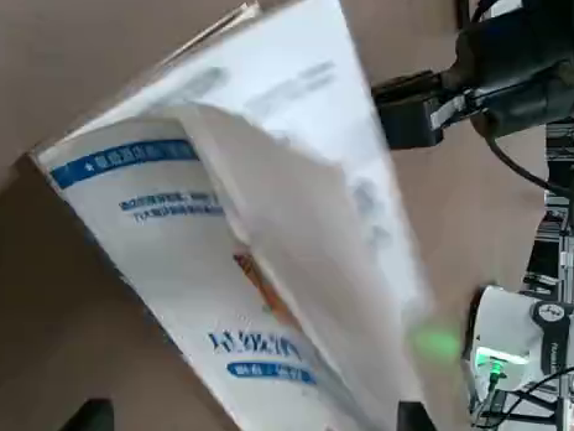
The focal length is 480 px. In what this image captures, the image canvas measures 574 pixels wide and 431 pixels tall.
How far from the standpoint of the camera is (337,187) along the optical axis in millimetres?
197

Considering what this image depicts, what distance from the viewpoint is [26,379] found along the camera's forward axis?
0.669ft

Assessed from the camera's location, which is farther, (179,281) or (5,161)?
(179,281)

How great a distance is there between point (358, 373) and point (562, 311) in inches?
26.58

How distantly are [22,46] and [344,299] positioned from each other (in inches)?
6.67

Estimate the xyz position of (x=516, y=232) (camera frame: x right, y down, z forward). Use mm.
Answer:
(483, 36, 1009)

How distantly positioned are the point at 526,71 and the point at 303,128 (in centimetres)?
14.4

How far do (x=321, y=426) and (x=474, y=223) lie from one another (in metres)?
0.576

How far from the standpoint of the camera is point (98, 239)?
22.3 centimetres

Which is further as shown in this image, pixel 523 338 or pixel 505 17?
pixel 523 338

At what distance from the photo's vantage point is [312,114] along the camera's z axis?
25.4 cm

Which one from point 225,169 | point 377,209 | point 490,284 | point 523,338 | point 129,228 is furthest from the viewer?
point 490,284

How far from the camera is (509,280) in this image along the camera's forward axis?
0.997 metres

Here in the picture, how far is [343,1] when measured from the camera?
1.312ft

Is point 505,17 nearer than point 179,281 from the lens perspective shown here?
No

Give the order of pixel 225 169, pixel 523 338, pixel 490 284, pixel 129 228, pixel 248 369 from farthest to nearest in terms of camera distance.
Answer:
pixel 490 284, pixel 523 338, pixel 248 369, pixel 129 228, pixel 225 169

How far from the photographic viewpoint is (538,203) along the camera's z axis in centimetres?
119.5

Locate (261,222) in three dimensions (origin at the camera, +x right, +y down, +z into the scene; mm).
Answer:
(-10, 3, 196)

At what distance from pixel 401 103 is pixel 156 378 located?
21.1cm

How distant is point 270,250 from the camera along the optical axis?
0.661 feet

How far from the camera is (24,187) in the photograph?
0.664 ft

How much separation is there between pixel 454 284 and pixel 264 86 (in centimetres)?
55.7

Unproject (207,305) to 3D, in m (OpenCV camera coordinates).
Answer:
(-0.040, 0.045, 0.237)
